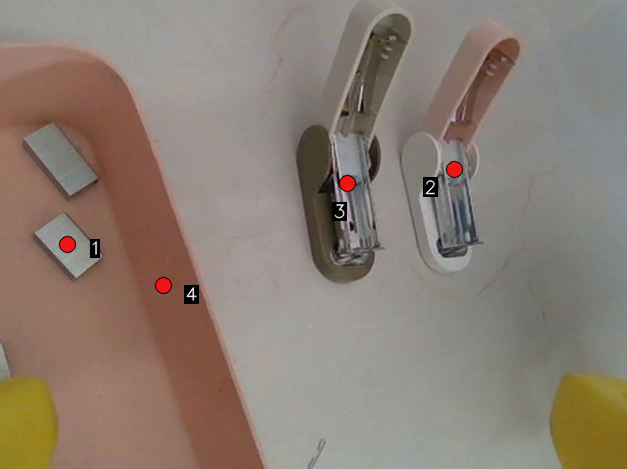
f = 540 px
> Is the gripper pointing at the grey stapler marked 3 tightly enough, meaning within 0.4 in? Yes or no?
No
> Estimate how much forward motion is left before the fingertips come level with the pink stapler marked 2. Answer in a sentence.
Along the gripper's pointing direction, the pink stapler marked 2 lies ahead of the fingertips by 6.6 in.
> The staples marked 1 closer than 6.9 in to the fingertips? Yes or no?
Yes
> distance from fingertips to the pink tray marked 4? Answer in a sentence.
The Euclidean distance from the gripper fingertips to the pink tray marked 4 is 3.6 in.
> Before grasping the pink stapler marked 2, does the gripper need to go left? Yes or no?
No
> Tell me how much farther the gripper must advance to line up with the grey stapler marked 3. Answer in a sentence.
Along the gripper's pointing direction, the grey stapler marked 3 lies ahead of the fingertips by 5.4 in.
